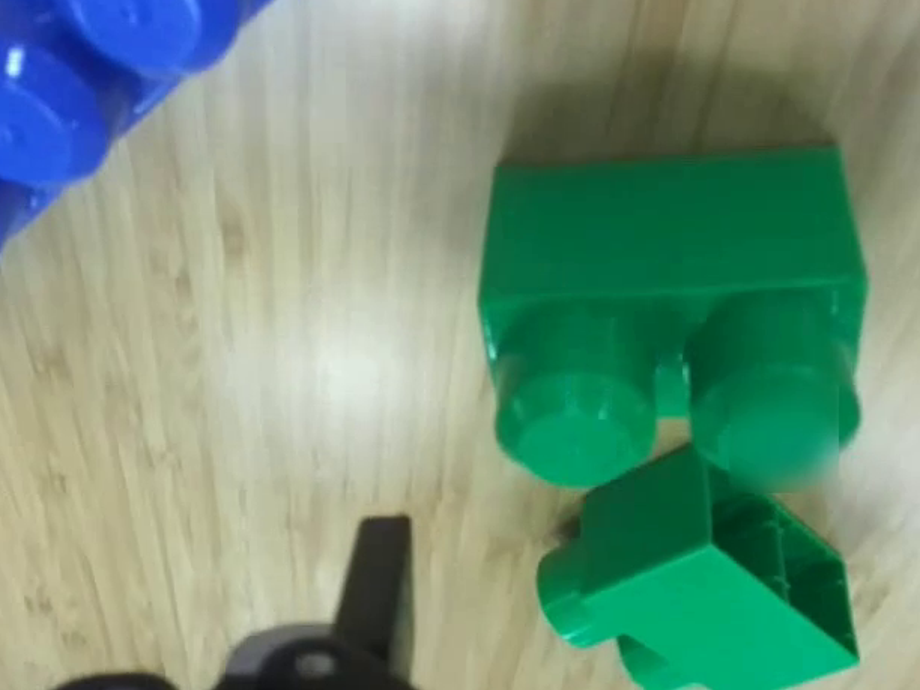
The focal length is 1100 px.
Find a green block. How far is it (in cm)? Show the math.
Pixel: (671, 266)
Endpoints: (484, 336), (862, 314)
Apparent size = sqrt((862 - 484)^2 + (336 - 314)^2) = 379 px
Real size ≈ 6.1 cm
Depth = focal length * real size / apparent size = 1100 * 6.1 / 379 = 17.7 cm
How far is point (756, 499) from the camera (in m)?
0.26
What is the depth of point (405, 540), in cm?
14.3
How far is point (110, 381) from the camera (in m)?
0.26
